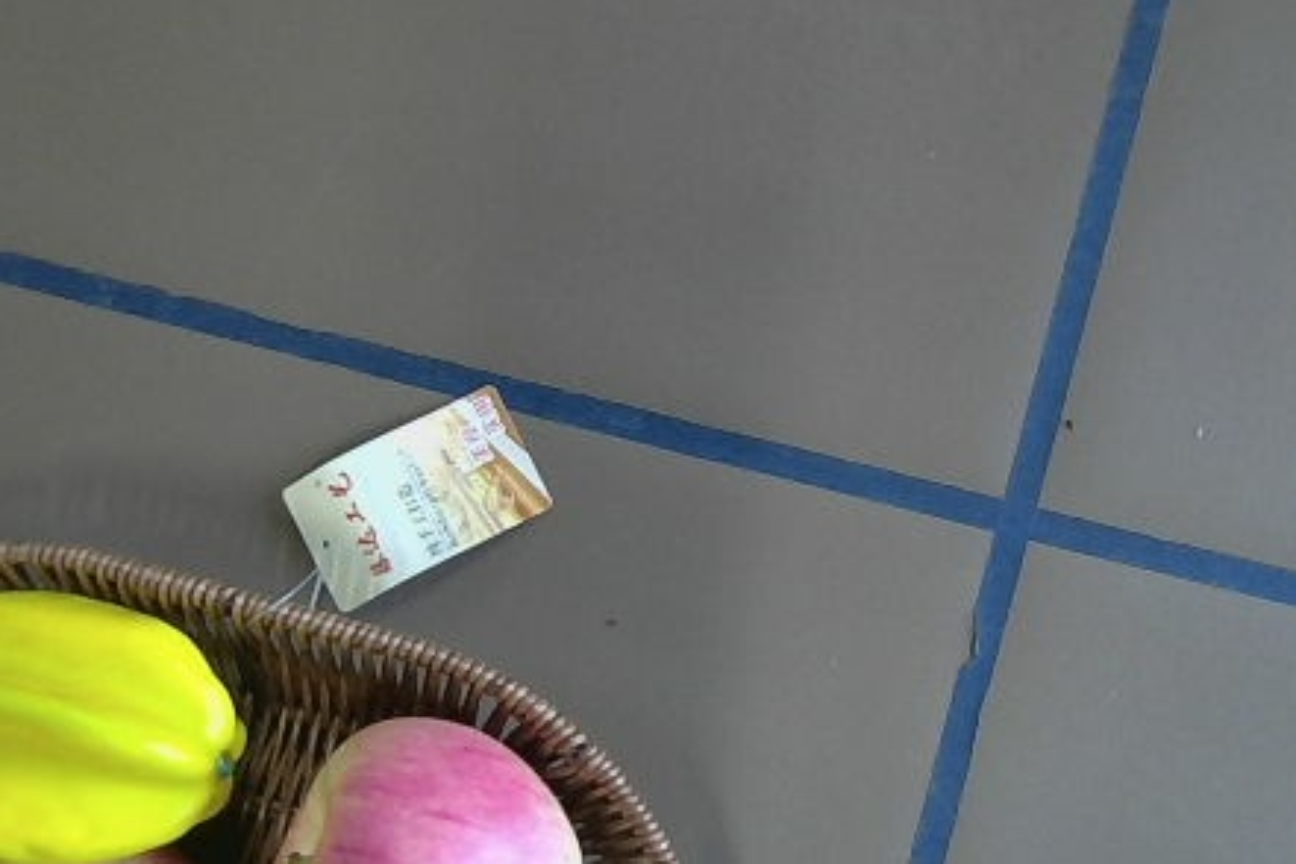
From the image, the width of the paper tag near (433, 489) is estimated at 4.1 centimetres.
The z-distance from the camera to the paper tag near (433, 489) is 40.9 centimetres.
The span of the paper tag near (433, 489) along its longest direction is 7.2 centimetres.
